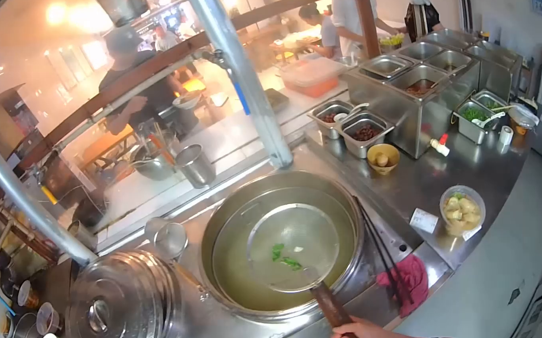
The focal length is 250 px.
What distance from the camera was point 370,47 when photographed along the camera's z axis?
114.2cm

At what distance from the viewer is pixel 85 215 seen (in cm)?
95.2

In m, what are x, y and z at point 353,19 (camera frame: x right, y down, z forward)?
(0.660, -1.143, 1.558)

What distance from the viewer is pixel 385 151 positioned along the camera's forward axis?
768 mm

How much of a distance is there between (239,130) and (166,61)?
79.7cm

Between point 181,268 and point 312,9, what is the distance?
104.72 inches

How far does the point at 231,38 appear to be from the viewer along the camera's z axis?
2.211ft

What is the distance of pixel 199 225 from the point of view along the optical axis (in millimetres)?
907

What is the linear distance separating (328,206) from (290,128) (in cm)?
49.5

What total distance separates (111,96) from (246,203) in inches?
24.96

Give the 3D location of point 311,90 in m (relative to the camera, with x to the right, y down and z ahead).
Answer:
(0.216, -0.406, 1.215)

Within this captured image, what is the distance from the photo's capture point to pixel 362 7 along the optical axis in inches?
40.00

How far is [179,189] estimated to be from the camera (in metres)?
1.097

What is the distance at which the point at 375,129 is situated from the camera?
2.867 ft

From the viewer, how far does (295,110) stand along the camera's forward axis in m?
1.214

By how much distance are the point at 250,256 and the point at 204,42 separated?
2.389 feet

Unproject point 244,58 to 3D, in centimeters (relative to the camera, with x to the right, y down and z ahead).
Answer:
(-8.1, -35.5, 72.9)

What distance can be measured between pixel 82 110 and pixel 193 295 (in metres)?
0.750
